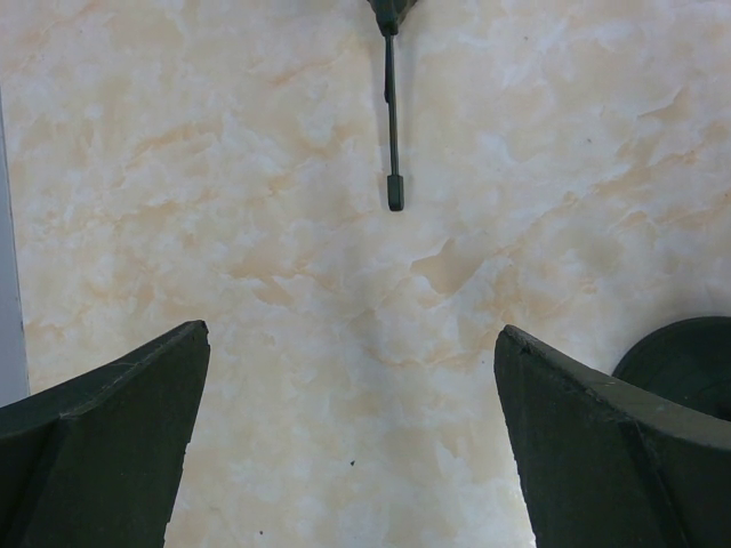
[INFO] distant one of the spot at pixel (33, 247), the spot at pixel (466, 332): the spot at pixel (33, 247)
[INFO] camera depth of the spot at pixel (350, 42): 322mm
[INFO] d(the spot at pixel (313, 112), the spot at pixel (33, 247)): 246mm
